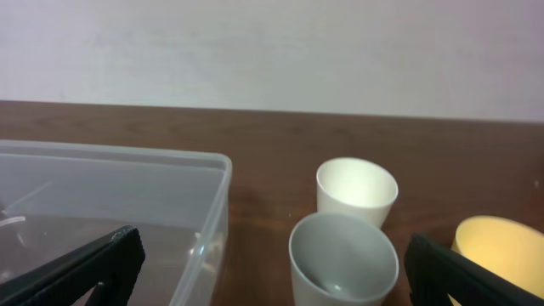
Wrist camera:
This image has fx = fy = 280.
The distance from the fingertips to the yellow bowl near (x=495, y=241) is 224 millimetres.
The left/right displacement of the white cup near (x=358, y=187) relative to the tool tip is 96 millimetres right.
Only counting the approach direction, the white cup near (x=358, y=187) is forward of the fingertip plane by 188 millimetres.
